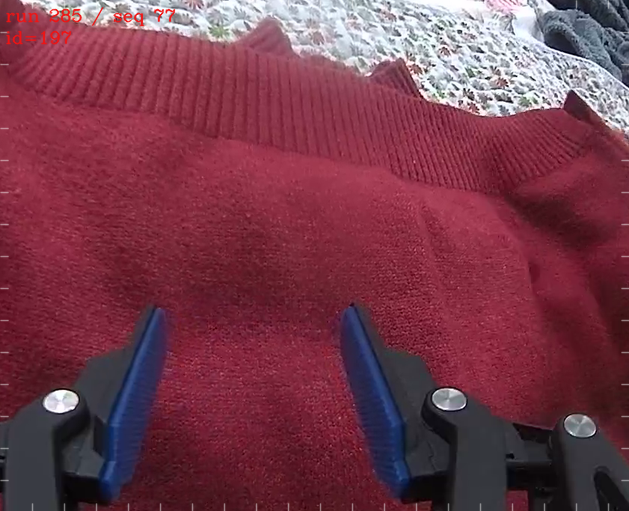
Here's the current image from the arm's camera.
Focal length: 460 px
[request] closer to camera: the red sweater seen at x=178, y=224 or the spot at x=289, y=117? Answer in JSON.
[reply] {"estimate": "red sweater seen at x=178, y=224"}
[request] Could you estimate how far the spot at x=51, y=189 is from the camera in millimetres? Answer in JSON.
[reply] {"estimate_mm": 154}
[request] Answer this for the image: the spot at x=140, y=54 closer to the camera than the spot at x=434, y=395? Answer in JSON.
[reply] {"estimate": false}
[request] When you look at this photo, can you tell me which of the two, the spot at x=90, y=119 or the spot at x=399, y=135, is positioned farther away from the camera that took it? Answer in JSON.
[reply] {"estimate": "spot at x=399, y=135"}
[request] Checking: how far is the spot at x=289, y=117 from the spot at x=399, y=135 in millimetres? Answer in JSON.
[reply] {"estimate_mm": 84}
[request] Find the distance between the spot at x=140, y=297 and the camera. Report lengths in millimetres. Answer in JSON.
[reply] {"estimate_mm": 155}
